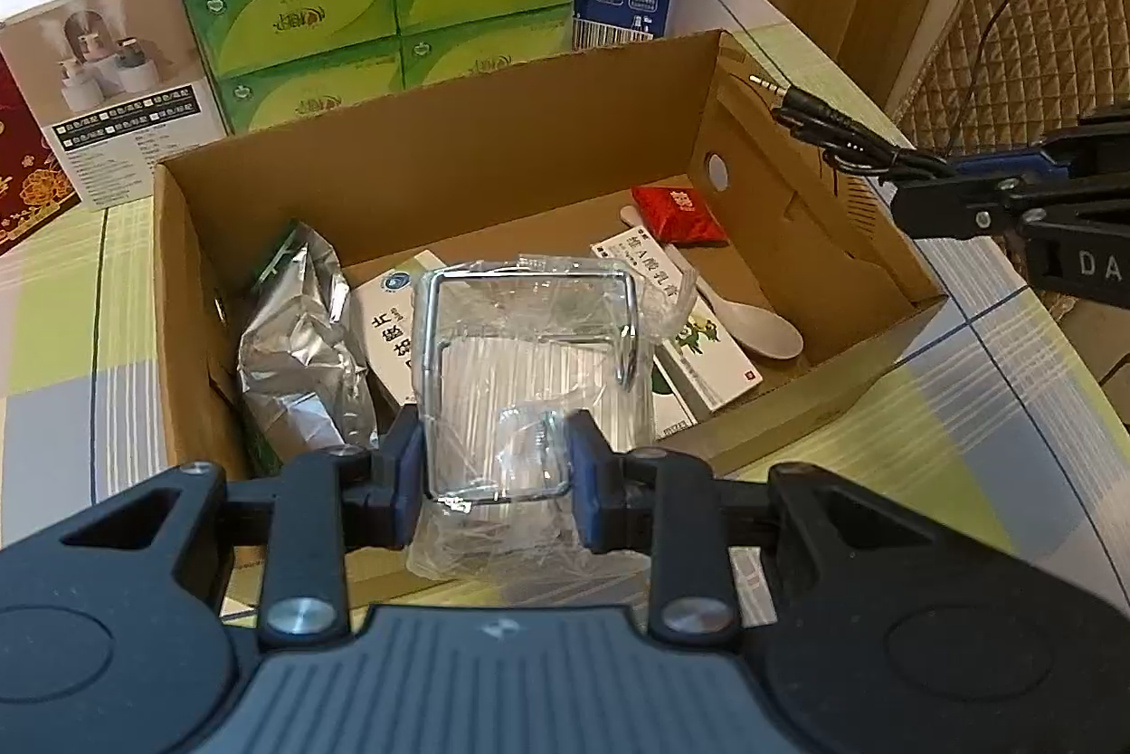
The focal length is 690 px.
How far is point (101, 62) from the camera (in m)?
0.322
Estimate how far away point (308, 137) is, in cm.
30.9
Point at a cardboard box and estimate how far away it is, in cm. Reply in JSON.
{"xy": [93, 32], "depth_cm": 30.4}
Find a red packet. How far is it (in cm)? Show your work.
Position in the image: (671, 212)
Edges: (679, 187), (679, 244)
Size in pixels = 244 - 187 = 57 px
True size ≈ 3.5 cm
Depth = focal length * true size / size in pixels = 690 * 3.5 / 57 = 42.4 cm
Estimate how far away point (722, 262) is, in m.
0.402
